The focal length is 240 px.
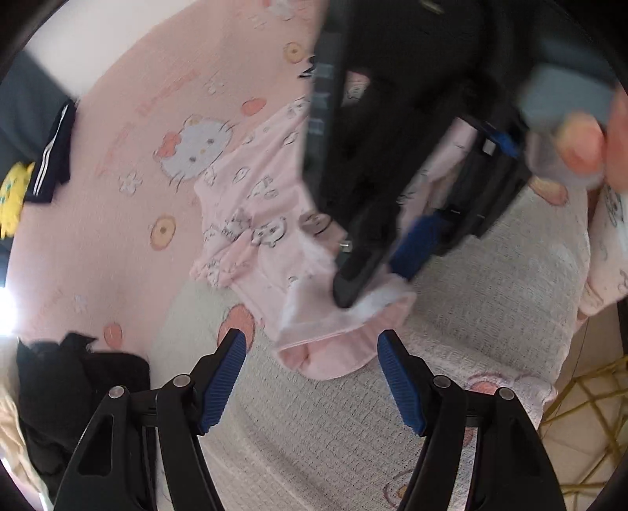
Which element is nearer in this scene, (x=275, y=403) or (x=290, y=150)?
(x=275, y=403)

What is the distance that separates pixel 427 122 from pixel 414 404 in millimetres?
92

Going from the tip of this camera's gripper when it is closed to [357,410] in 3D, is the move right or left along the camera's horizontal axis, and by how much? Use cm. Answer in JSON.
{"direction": "right", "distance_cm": 2.7}

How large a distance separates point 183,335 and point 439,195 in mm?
299

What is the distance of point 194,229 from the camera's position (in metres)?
0.350

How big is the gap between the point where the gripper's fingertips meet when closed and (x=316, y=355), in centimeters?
3.1

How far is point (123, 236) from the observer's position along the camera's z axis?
331 millimetres

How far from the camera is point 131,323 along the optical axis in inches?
12.30

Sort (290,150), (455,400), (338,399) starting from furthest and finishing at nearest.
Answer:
(290,150) → (338,399) → (455,400)

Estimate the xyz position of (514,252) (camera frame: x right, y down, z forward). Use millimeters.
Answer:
(121, -8, 106)

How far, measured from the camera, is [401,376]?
0.265 ft

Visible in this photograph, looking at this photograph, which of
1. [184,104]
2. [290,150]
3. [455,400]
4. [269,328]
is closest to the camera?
[455,400]

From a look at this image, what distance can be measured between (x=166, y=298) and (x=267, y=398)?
0.810 ft

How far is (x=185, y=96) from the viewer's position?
36.6cm

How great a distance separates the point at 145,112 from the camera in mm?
330

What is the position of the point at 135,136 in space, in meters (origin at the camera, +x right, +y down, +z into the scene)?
(-0.350, -0.259, 0.331)

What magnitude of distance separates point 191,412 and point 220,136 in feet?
1.586

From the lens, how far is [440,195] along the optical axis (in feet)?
0.493

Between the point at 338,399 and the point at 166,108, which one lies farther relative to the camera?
the point at 166,108

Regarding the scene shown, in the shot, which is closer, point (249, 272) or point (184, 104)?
point (249, 272)

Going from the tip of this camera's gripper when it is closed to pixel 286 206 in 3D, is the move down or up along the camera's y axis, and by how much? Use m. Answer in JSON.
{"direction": "up", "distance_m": 0.089}

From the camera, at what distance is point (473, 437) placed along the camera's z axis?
8.2 cm

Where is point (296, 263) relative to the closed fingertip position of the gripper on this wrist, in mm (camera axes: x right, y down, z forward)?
(-11, -38, 54)

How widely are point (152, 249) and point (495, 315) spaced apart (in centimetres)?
45.0

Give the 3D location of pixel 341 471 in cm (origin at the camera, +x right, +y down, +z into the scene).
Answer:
(1.8, 12.5, 10.8)

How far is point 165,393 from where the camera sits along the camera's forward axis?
0.205 ft

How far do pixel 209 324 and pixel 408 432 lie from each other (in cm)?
20.9
